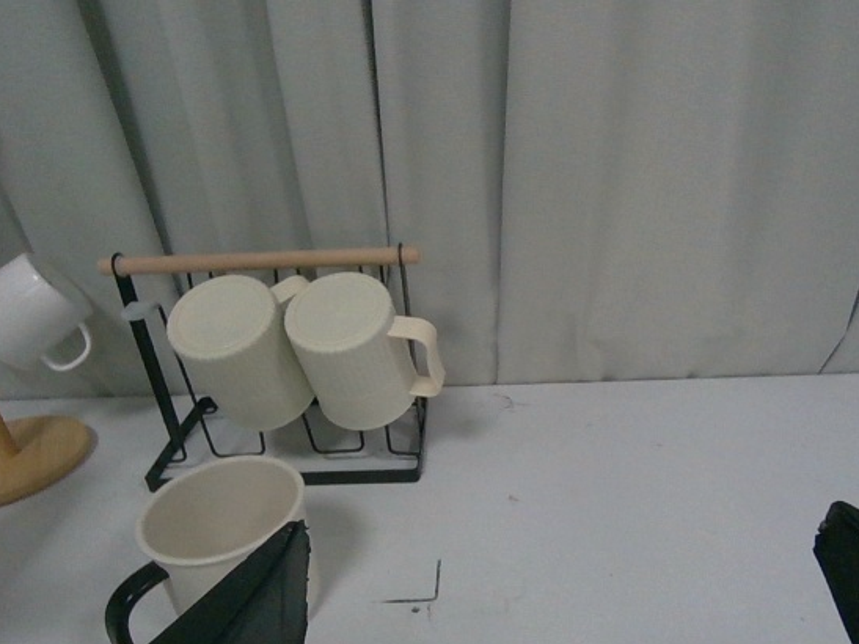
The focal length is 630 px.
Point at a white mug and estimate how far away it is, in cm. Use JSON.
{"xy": [226, 333], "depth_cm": 41.6}
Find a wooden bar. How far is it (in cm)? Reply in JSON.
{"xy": [383, 255], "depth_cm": 48.0}
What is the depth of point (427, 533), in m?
0.47
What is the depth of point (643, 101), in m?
0.47
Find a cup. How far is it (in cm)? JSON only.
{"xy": [349, 336], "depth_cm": 41.3}
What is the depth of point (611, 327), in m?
0.60
